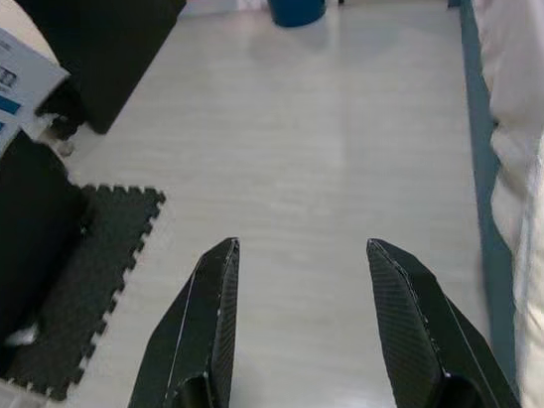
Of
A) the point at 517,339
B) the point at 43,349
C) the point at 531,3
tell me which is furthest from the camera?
the point at 43,349

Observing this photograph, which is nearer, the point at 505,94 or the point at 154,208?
the point at 505,94

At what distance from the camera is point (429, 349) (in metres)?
0.073

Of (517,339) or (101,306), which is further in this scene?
(101,306)

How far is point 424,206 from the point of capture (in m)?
0.932

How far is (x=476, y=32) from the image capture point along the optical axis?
3.199 ft

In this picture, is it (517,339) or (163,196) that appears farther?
(163,196)

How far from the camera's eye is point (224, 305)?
0.084 m

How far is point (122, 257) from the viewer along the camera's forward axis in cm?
102.3

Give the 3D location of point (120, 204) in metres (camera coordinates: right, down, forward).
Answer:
(-0.424, 0.001, 1.140)

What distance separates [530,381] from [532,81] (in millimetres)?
447

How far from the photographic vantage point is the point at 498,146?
0.685 metres

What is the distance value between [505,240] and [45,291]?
38.35 inches

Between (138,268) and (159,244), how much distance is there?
0.076 m

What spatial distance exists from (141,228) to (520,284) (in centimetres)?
88.9

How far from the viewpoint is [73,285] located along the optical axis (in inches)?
39.40

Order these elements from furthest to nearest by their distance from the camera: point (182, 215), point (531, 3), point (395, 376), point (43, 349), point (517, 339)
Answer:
point (182, 215) → point (43, 349) → point (531, 3) → point (517, 339) → point (395, 376)

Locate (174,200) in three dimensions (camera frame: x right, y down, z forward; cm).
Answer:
(-27.0, -0.9, 112.0)

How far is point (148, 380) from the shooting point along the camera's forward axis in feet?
0.217

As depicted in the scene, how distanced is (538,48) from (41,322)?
1.106m

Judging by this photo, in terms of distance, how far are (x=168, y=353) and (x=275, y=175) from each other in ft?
3.370

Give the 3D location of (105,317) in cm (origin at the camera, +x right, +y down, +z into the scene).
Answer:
(-38.4, 26.1, 94.4)

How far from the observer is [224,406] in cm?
7.7
